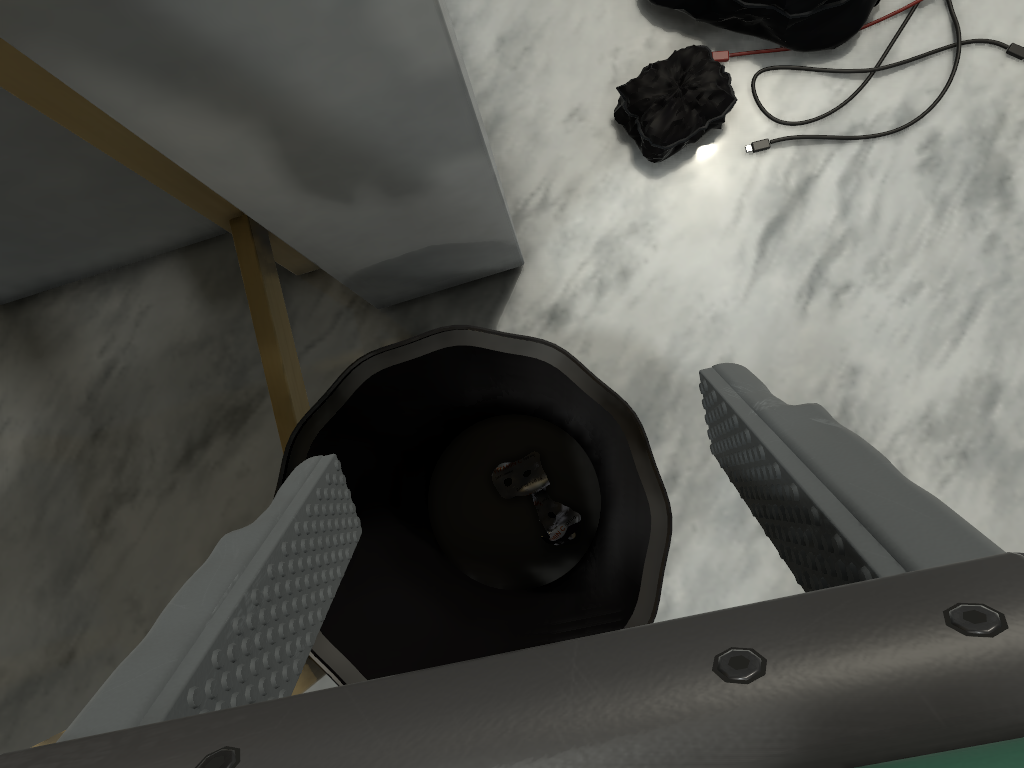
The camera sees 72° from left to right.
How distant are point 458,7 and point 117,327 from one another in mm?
539

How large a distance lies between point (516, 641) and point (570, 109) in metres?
0.559

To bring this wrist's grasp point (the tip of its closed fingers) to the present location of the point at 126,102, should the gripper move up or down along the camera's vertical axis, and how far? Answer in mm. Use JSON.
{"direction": "up", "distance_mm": 153}

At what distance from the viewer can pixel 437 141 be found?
0.456 metres

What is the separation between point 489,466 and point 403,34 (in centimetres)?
48.0

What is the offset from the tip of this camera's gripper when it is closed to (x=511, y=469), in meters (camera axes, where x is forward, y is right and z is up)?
(0.548, -0.004, -0.070)

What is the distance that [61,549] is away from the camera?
0.795 metres

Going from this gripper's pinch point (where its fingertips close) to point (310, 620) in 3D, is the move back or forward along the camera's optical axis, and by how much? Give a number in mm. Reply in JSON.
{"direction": "back", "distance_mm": 38}

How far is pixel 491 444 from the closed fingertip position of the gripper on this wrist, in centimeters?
56.9

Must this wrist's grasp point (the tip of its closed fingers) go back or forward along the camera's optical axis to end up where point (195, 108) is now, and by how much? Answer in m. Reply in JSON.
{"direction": "forward", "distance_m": 0.172}

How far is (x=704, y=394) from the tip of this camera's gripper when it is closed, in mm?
48

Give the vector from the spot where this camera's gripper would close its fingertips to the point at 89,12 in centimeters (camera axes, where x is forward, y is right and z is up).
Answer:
(9.6, -17.1, 16.5)

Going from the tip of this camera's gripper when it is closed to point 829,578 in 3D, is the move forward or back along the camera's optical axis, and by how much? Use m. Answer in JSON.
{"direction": "back", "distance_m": 0.077}

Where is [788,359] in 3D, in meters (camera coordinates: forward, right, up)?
(0.731, 0.286, 0.025)

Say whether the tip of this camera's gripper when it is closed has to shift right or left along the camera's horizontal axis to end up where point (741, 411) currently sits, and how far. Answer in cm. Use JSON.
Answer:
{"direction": "right", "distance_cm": 4.4}

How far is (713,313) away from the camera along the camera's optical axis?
2.444 feet

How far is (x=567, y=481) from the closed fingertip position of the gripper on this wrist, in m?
0.562

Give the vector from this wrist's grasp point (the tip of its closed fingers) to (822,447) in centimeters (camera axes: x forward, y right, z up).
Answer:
(-6.4, 5.0, 0.7)

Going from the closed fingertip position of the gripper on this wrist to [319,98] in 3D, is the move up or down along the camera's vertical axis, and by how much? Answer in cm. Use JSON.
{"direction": "up", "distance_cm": 17.0}

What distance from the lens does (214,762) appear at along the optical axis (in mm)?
68
